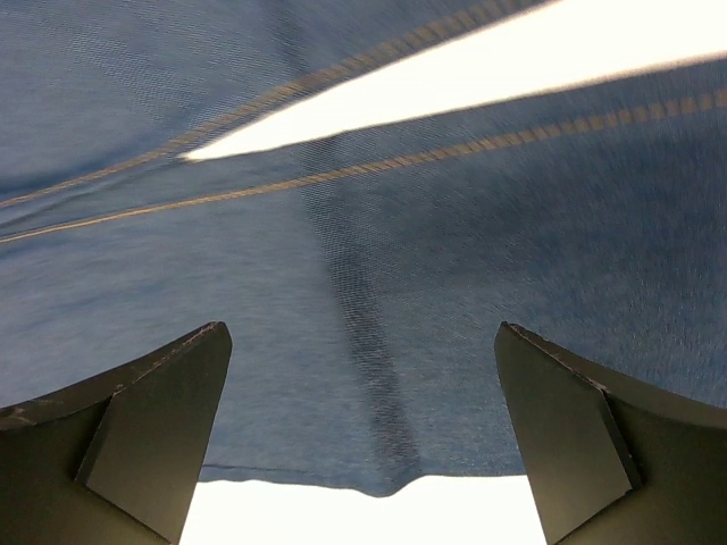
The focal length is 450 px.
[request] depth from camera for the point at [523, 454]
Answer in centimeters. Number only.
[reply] 12.3
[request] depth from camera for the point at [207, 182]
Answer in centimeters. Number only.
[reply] 19.1
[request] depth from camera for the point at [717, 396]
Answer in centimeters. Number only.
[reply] 17.5
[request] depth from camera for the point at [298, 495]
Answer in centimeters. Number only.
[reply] 25.8
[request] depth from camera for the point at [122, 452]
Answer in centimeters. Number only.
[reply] 8.5
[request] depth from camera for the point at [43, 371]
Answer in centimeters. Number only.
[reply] 26.8
